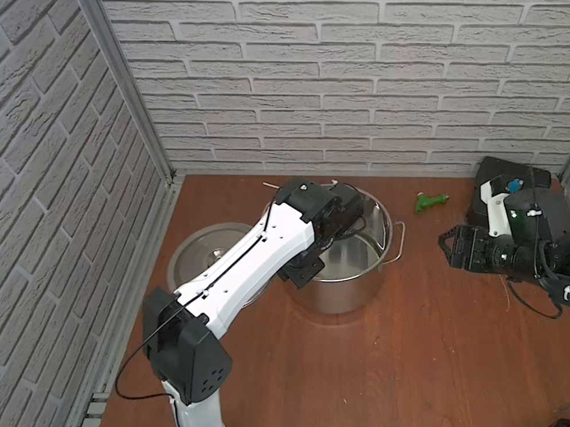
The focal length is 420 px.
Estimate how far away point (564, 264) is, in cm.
49.9
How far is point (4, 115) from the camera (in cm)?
65.8
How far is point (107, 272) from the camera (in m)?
0.975
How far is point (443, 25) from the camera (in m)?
0.930
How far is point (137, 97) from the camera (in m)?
1.045
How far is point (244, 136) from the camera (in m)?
1.168
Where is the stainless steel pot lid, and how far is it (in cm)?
(199, 252), 103.4 cm
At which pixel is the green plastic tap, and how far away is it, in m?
(423, 201), 1.155 m
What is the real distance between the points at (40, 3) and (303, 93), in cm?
54.4
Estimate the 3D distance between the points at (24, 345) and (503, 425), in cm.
88.5
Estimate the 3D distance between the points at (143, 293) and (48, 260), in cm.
25.5
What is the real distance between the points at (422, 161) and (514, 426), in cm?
72.1
